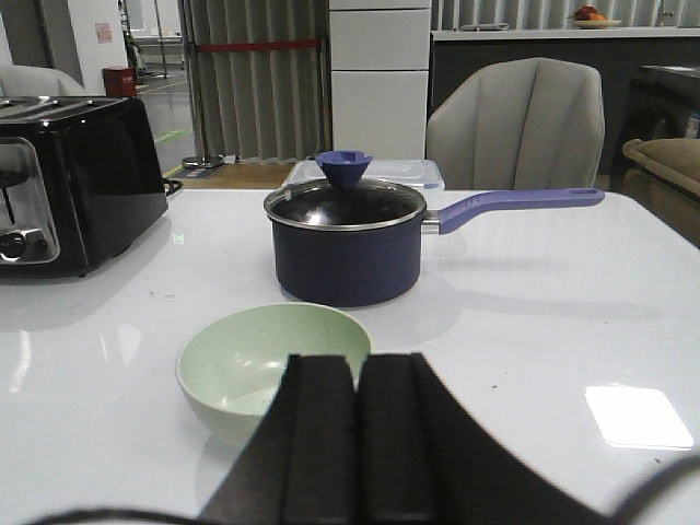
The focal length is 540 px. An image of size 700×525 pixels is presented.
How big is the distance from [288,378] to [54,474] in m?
0.334

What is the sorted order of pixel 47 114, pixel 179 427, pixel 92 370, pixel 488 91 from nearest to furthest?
pixel 179 427
pixel 92 370
pixel 47 114
pixel 488 91

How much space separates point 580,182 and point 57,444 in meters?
1.299

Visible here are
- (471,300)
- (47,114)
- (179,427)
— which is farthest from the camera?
(47,114)

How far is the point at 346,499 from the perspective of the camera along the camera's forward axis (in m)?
0.073

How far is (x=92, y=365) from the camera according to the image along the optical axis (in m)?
0.465

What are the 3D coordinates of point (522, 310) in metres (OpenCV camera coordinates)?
(0.176, 0.060, 0.540)

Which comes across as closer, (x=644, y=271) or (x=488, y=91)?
(x=644, y=271)

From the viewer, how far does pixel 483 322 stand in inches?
20.52

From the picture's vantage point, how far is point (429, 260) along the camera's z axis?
65.6cm

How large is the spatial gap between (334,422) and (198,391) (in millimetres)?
332

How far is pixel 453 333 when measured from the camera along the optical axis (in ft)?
1.652

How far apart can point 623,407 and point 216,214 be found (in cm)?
60.6

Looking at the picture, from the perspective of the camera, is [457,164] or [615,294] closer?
[615,294]

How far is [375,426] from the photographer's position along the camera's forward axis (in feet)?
0.296

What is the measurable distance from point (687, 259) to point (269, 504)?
709 millimetres

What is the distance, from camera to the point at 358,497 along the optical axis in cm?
7.9

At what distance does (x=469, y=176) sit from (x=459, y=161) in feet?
0.190

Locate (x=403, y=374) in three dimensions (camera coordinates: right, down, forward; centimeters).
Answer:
(1.1, 2.4, 10.5)

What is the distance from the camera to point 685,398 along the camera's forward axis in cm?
41.2

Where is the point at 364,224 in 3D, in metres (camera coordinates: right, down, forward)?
(0.018, -0.024, 0.523)

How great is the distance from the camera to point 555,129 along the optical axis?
57.09 inches

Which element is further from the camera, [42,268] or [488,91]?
[488,91]
